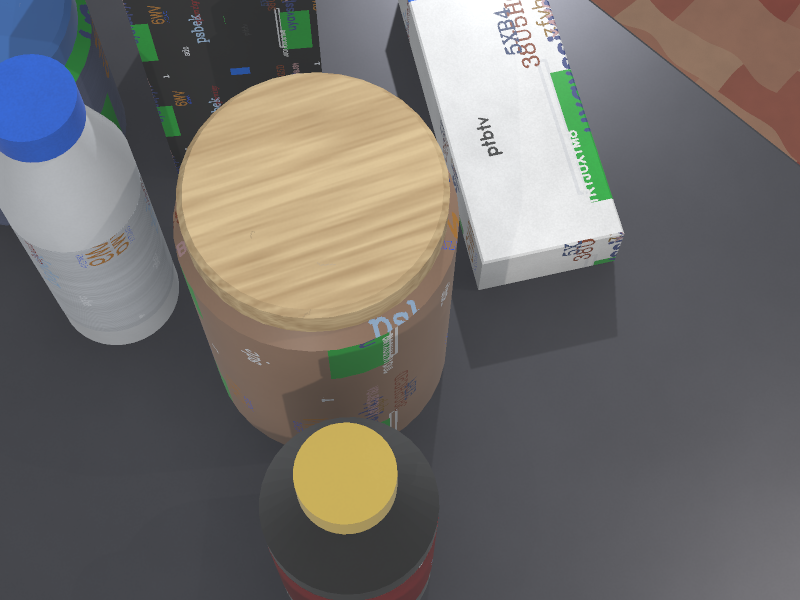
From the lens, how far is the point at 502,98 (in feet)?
1.788

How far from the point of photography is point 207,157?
40.8 cm

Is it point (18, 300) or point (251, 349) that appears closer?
point (251, 349)

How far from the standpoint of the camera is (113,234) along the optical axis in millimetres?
452

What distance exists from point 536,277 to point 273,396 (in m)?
0.137

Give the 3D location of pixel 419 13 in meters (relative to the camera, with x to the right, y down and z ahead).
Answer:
(0.008, -0.118, 0.560)

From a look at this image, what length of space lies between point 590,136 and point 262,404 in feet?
0.567

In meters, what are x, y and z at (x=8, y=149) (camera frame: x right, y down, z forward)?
(-0.117, -0.045, 0.404)

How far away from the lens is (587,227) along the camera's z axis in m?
0.524

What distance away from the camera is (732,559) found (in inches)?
19.81

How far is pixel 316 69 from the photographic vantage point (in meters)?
0.493

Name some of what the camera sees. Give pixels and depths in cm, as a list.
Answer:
- jar [319,251]: 39.7 cm

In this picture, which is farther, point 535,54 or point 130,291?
point 535,54

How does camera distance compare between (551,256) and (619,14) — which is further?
(619,14)

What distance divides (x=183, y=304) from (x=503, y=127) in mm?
146

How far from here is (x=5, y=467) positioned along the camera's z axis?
51.5 cm

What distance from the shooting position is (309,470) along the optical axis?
389 mm
